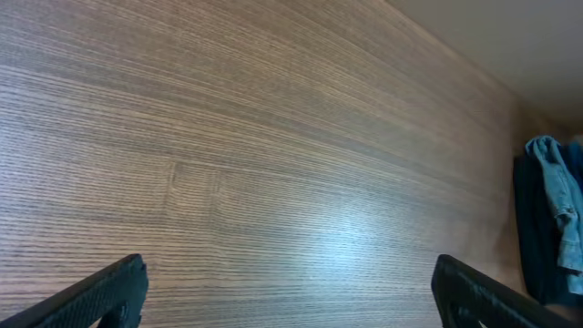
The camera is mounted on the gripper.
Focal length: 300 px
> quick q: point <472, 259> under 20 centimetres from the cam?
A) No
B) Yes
A
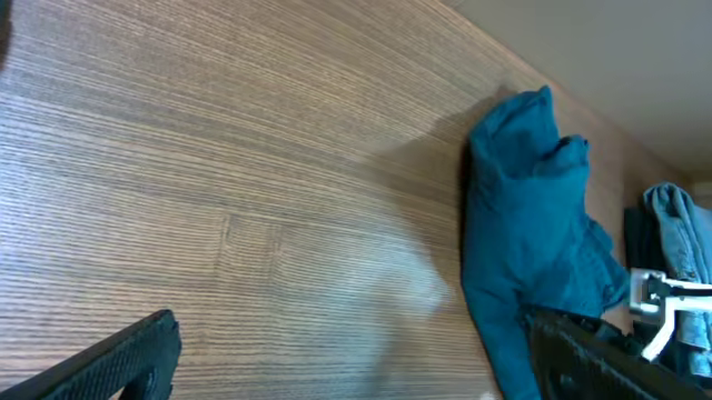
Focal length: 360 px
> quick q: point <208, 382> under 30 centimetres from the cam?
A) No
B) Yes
B
